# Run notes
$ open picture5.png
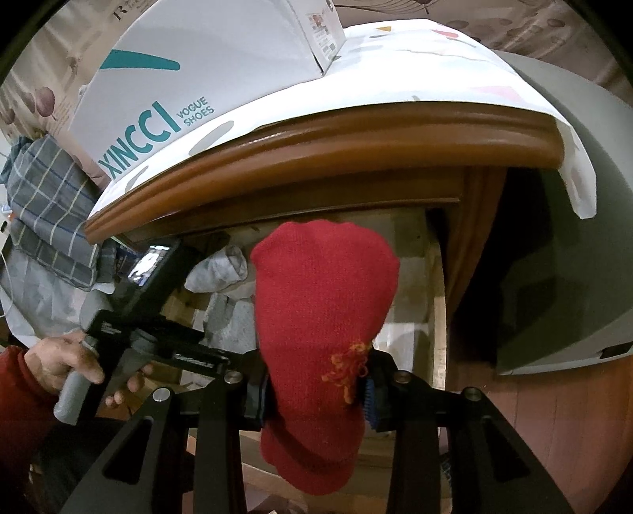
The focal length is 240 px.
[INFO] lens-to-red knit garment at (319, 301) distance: 83 mm
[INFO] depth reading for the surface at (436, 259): 207 mm
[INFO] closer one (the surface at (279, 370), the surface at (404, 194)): the surface at (279, 370)
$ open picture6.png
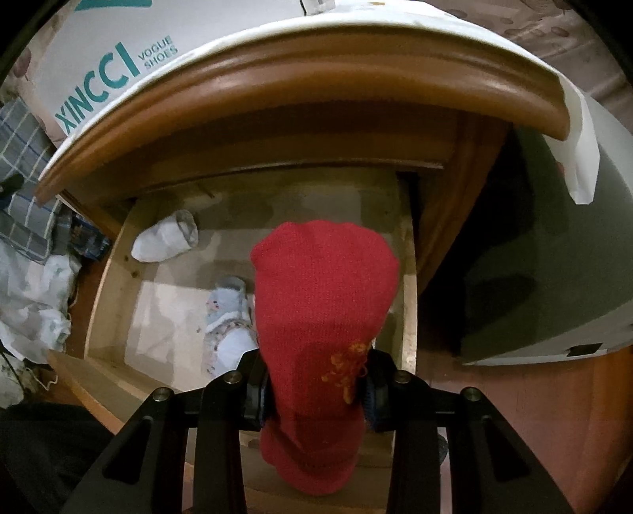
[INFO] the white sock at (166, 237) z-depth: 266 mm
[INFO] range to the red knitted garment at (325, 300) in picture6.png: 82 mm
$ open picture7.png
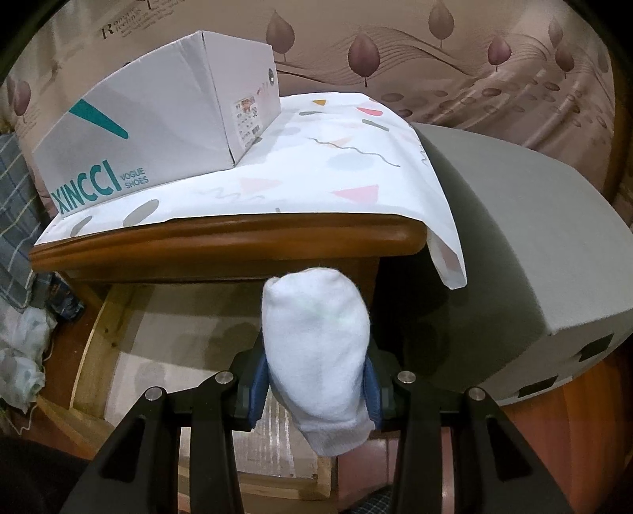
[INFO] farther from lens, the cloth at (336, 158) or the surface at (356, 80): the surface at (356, 80)
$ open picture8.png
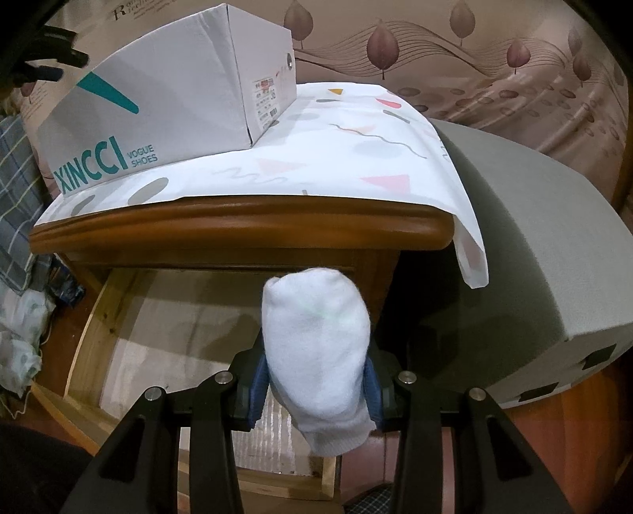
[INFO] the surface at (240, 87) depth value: 119 mm
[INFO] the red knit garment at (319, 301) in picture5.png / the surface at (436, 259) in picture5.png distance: 168 mm
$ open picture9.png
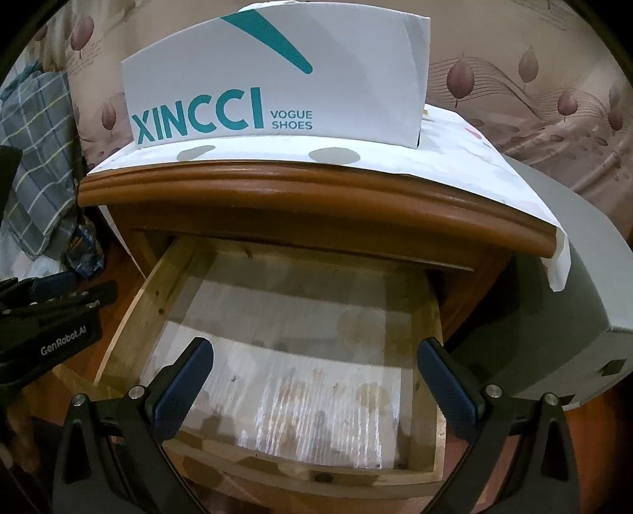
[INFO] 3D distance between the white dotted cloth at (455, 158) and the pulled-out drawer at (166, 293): 375 mm
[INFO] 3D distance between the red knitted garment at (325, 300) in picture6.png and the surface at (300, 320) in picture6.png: 11 mm
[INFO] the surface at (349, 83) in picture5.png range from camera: 108 mm
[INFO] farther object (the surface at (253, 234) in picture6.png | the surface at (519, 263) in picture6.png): the surface at (253, 234) in picture6.png
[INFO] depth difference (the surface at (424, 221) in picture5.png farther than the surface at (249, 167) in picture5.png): 122 mm
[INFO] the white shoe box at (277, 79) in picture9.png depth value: 138 mm
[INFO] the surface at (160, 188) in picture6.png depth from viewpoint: 172 mm
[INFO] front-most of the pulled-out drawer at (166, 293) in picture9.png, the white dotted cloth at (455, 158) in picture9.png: the white dotted cloth
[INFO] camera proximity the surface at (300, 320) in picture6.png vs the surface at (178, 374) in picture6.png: the surface at (300, 320) in picture6.png
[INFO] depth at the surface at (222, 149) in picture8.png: 151 mm
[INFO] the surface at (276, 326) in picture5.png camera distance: 85 mm
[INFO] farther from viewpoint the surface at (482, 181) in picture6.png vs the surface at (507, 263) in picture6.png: the surface at (507, 263) in picture6.png
